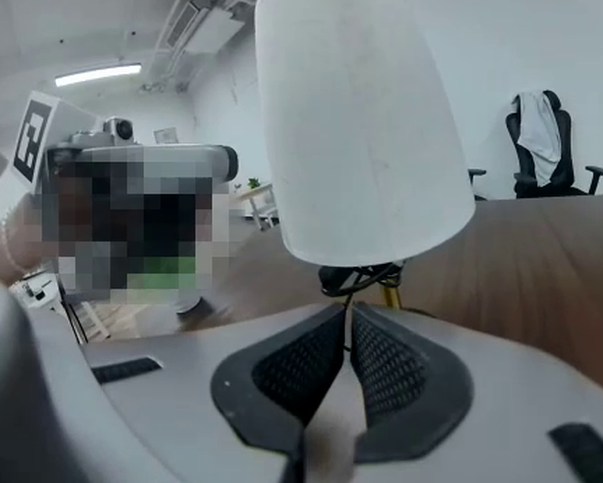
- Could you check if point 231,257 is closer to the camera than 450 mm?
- No
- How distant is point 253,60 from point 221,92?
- Approximately 973 mm.
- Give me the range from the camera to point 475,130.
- Roughly 1090 mm.
